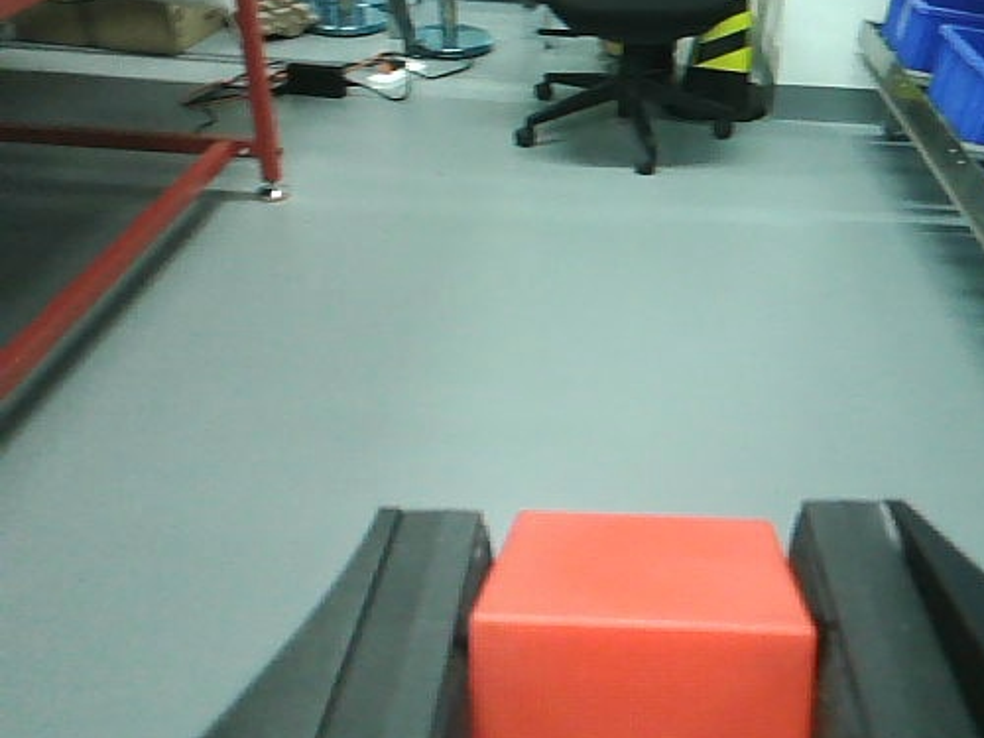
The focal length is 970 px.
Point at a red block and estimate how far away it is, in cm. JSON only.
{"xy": [640, 650], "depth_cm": 9.3}
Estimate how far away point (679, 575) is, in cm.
10.2
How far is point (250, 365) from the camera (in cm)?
184.5
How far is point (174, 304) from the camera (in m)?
2.011
